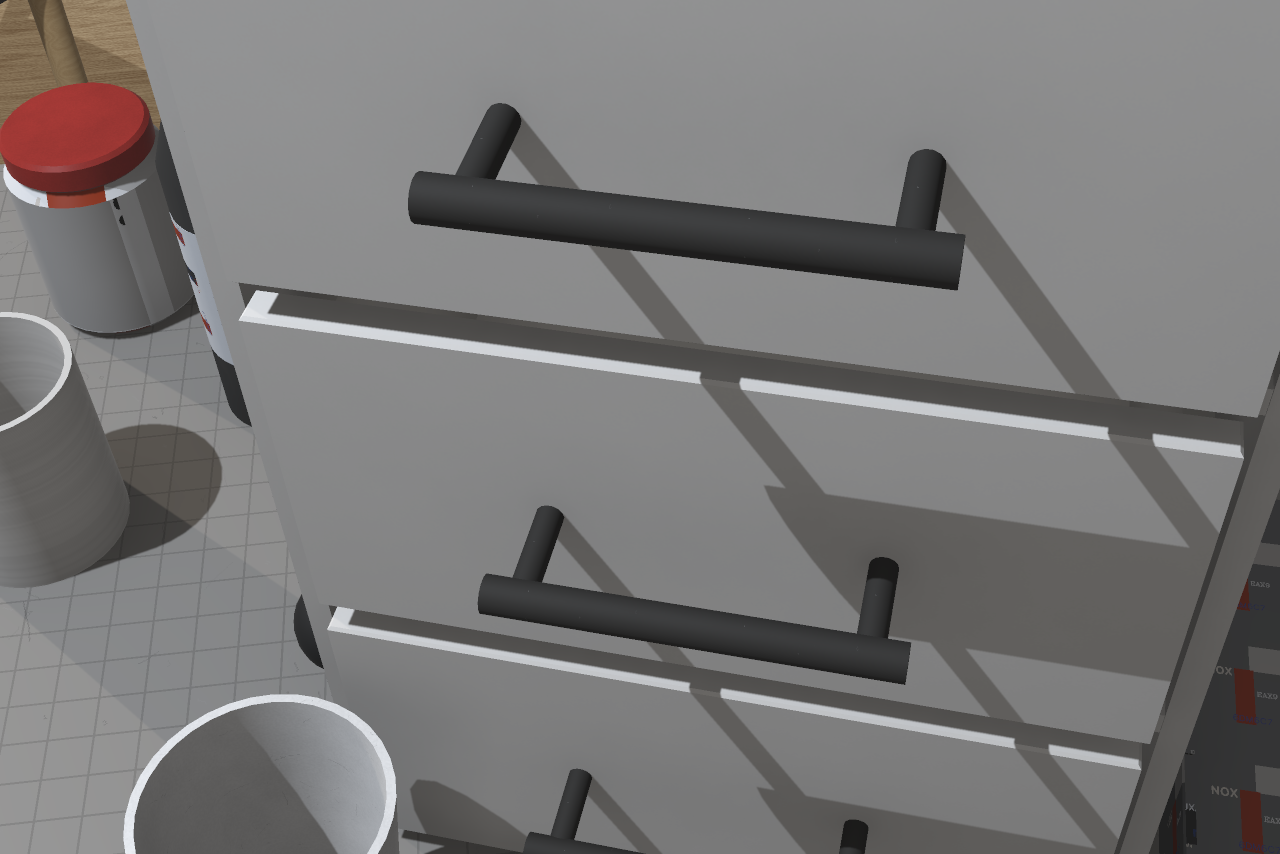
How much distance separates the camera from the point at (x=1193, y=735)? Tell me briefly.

Somewhere near 58.7 centimeters.

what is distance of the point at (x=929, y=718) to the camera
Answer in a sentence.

It's 49.4 centimeters away.

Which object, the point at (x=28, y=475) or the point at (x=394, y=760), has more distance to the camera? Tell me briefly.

The point at (x=28, y=475), I'd say.

